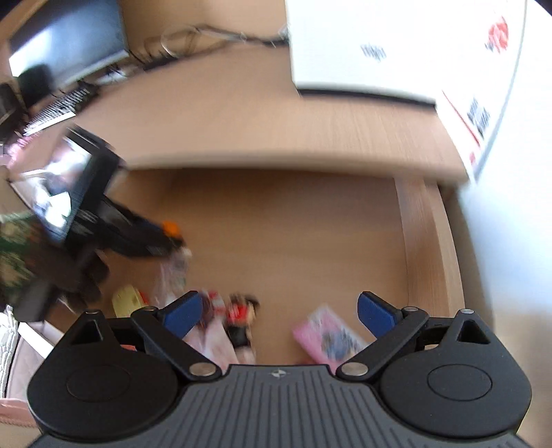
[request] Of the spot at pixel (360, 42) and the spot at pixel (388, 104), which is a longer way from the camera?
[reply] The spot at pixel (388, 104)
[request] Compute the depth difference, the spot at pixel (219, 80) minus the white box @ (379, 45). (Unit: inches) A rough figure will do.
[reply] About 7in
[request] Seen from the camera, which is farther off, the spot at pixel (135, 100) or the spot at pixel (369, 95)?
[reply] The spot at pixel (135, 100)
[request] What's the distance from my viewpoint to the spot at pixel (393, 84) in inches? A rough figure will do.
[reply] About 11in
